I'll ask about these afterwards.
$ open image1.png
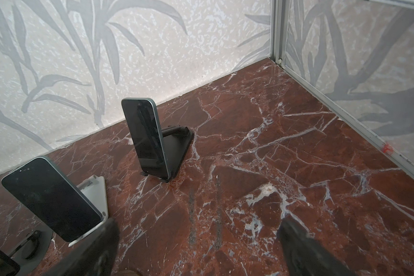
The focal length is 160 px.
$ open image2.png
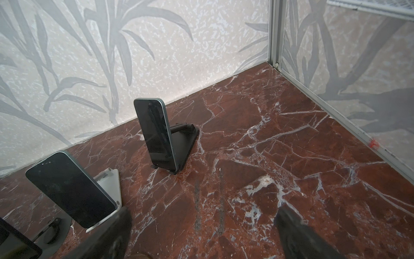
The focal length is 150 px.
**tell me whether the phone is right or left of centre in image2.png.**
left

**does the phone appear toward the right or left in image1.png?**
left

